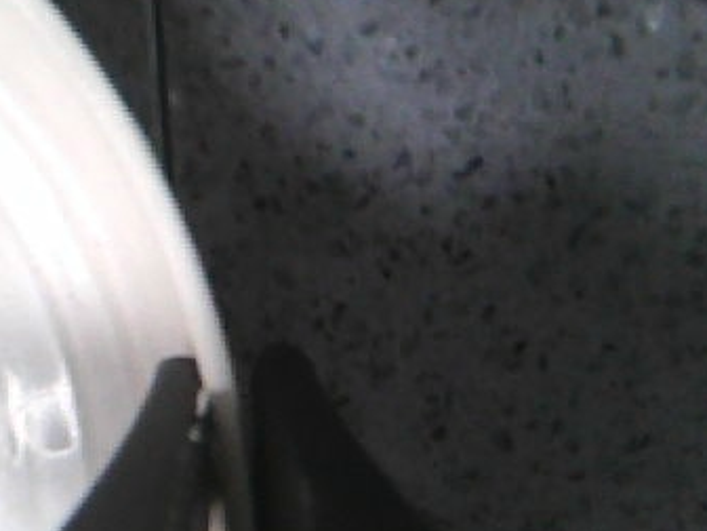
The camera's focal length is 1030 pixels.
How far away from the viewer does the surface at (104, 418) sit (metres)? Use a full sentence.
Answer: By my estimate, the surface at (104, 418) is 0.146 m from the camera.
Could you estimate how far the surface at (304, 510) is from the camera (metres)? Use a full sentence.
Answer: The estimated depth of the surface at (304, 510) from the camera is 0.084 m.
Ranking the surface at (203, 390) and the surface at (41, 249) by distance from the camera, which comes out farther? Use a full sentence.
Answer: Of the pair the surface at (203, 390) and the surface at (41, 249), the one farther out is the surface at (41, 249).
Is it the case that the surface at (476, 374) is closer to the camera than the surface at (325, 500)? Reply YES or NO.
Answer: NO
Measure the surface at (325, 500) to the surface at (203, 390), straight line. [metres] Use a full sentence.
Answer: The straight-line distance between the surface at (325, 500) and the surface at (203, 390) is 0.025 m.
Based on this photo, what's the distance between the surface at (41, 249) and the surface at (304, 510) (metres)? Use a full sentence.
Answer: The vector from the surface at (41, 249) to the surface at (304, 510) has a length of 0.076 m.
